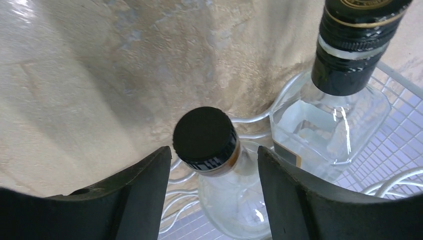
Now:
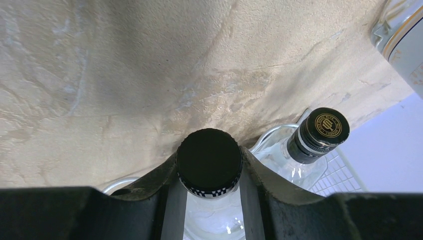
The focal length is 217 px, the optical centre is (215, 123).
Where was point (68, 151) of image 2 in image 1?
[8, 131]
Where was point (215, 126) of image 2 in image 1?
[203, 79]
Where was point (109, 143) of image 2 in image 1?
[59, 115]
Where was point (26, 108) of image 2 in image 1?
out of view
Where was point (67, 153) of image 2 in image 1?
[9, 135]
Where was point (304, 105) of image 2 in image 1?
hidden
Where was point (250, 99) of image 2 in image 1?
[235, 22]
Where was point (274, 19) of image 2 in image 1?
out of view
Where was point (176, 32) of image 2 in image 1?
out of view
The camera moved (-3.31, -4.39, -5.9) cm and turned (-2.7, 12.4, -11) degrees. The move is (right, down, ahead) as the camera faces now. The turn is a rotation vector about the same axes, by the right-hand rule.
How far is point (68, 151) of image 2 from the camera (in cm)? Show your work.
Match in image 1: (8, 131)
Lens distortion: small
Corrected for the turn = (8, 131) rotated by (2.7, -12.4, 11) degrees = (-104, 65)
Disparity in x = -104 - 68 = -172 px
Pixels from centre = -104 - 215 = -319 px
Depth = (focal length * move right - pixels from centre * move ahead) / disparity = (217 * (-3.31) - (-319) * (-5.9)) / (-172) = (-718.27 - 1882.1) / (-172) = -2600.37 / (-172) = 15.1 cm
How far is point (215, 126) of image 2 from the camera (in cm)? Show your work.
Match in image 1: (203, 79)
Lens distortion: small
Corrected for the turn = (203, 79) rotated by (2.7, -12.4, 11) degrees = (165, 60)
Disparity in y = 60 - 126 = -66 px
Pixels from centre = 60 - 123 = -63 px
Depth = (focal length * move down - pixels from centre * move ahead) / disparity = (217 * (-4.39) - (-63) * (-5.9)) / (-66) = (-952.63 - 371.7) / (-66) = -1324.33 / (-66) = 20.1 cm
